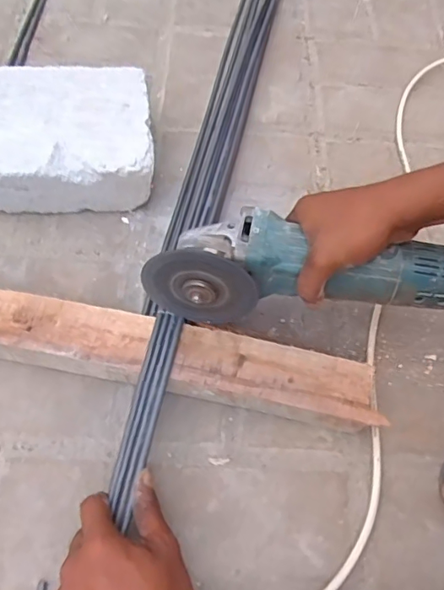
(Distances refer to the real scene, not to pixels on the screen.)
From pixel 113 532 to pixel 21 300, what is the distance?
239 mm

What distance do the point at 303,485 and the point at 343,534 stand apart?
0.170 ft

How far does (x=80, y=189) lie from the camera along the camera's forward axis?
55.2cm

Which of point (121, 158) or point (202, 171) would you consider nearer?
point (121, 158)

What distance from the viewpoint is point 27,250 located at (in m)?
0.568

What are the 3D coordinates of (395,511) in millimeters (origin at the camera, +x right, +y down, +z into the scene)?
(154, 192, 447)

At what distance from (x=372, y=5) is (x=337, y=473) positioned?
0.785 m

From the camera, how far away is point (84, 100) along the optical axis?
1.916ft

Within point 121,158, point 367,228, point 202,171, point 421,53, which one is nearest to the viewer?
point 367,228

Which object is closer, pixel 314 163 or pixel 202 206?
pixel 202 206

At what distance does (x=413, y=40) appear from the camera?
2.708 feet

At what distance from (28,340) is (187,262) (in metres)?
0.170

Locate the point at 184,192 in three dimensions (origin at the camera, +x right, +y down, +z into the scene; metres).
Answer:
(-0.045, -0.123, 0.617)

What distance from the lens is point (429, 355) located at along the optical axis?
0.528 m

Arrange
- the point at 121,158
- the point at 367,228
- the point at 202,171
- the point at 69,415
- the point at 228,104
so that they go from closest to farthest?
1. the point at 367,228
2. the point at 69,415
3. the point at 121,158
4. the point at 202,171
5. the point at 228,104

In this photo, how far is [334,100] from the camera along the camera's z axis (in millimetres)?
734

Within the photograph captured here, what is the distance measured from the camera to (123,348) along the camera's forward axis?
0.465m

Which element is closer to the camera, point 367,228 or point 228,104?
point 367,228

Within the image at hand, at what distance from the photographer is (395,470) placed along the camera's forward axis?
18.37 inches

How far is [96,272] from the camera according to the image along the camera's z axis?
56.2 cm

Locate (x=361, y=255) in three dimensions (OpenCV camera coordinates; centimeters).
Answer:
(10.9, -3.1, 39.9)

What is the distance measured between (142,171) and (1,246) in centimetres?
17.8

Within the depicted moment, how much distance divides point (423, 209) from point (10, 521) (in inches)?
16.44
